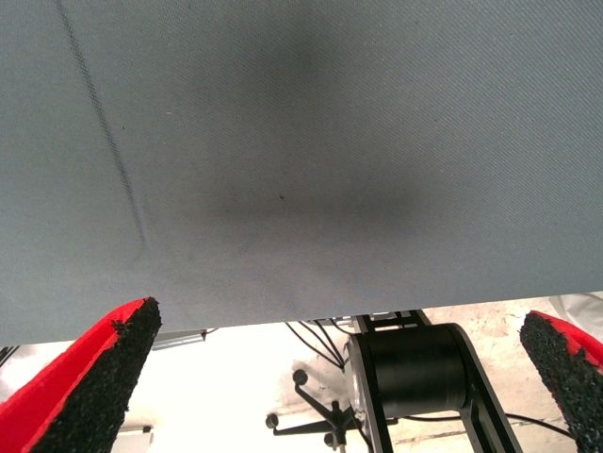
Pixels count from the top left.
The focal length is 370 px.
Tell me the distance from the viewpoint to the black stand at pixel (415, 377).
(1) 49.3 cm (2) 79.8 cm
(1)

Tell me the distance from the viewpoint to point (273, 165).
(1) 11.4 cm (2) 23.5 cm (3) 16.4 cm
(3)

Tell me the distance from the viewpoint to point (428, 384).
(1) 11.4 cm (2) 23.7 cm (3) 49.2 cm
(3)

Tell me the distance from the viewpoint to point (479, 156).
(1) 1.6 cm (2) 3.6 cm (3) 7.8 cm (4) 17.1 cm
(4)

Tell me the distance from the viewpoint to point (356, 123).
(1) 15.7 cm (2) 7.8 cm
(1)

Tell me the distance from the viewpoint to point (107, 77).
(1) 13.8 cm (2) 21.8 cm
(1)

